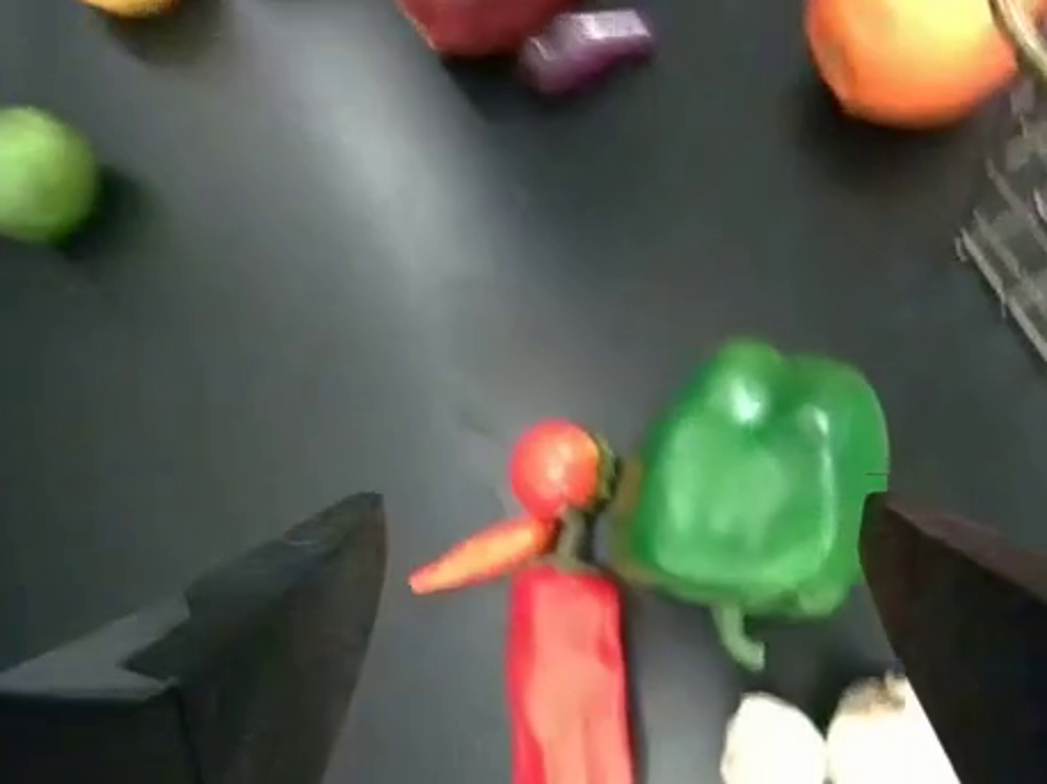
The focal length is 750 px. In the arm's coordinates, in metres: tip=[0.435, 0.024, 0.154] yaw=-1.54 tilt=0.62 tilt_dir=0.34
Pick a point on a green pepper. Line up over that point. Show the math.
Green pepper: at (755, 476)
Going straight down, the gripper lands at: (686, 554)
Error right in the image ≈ 0.019 m
Error up in the image ≈ 0.019 m
Image right, in the arm's axes = (cos(yaw), sin(yaw)) = (cos(-1.54), sin(-1.54)) = (0.031, -1.000)
Image up, in the arm's axes = (-sin(yaw), cos(yaw)) = (1.000, 0.031)
Move = error right · image right + error up · image up = 0.019 · (0.031, -1.000) + 0.019 · (1.000, 0.031) = (0.020, -0.018) m
Target = tip + move = (0.435, 0.024) + (0.020, -0.018) = (0.455, 0.006) m
Length of the move = √(0.020² + (-0.018)²) = 0.027 m
Lined up already (within 0.02 m)? 0.027 ≥ 0.02, so no
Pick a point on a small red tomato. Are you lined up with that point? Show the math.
Small red tomato: at (558, 453)
Going straight down, the gripper lands at: (686, 554)
Error right in the image ≈ -0.043 m
Error up in the image ≈ 0.034 m
Image right, in the arm's axes = (cos(yaw), sin(yaw)) = (cos(-1.54), sin(-1.54)) = (0.031, -1.000)
Image up, in the arm's axes = (-sin(yaw), cos(yaw)) = (1.000, 0.031)
Move = error right · image right + error up · image up = -0.043 · (0.031, -1.000) + 0.034 · (1.000, 0.031) = (0.033, 0.044) m
Target = tip + move = (0.435, 0.024) + (0.033, 0.044) = (0.468, 0.068) m
Length of the move = √(0.033² + 0.044²) = 0.055 m
Lined up (within 0.02 m)? 0.055 ≥ 0.02, so no
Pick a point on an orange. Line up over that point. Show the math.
Orange: at (913, 56)
Going straight down, the gripper lands at: (686, 554)
Error right in the image ≈ 0.074 m
Error up in the image ≈ 0.152 m
Image right, in the arm's axes = (cos(yaw), sin(yaw)) = (cos(-1.54), sin(-1.54)) = (0.031, -1.000)
Image up, in the arm's axes = (-sin(yaw), cos(yaw)) = (1.000, 0.031)
Move = error right · image right + error up · image up = 0.074 · (0.031, -1.000) + 0.152 · (1.000, 0.031) = (0.154, -0.069) m
Target = tip + move = (0.435, 0.024) + (0.154, -0.069) = (0.589, -0.045) m
Length of the move = √(0.154² + (-0.069)²) = 0.169 m
Lined up already (within 0.02 m)? 0.169 ≥ 0.02, so no
